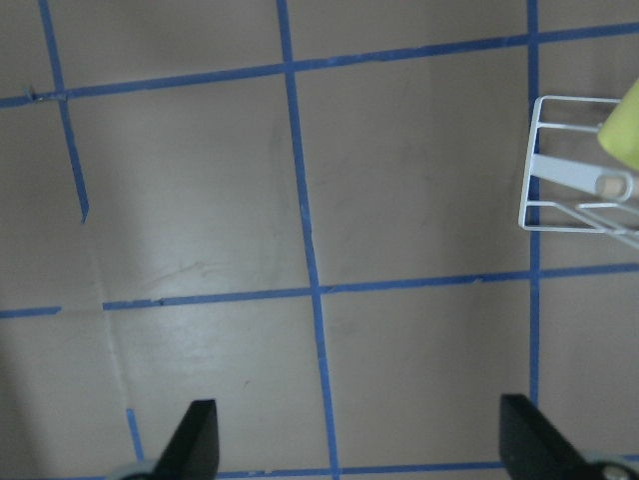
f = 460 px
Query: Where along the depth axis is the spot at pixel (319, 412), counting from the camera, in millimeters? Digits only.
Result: 559
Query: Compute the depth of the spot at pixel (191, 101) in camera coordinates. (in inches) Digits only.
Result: 18.9
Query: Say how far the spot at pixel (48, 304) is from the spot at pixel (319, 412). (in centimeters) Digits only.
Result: 34.7
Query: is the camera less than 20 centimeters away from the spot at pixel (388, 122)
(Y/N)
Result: N
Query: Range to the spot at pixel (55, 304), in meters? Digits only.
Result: 0.547
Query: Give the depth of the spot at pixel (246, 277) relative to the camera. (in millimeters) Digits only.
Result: 523
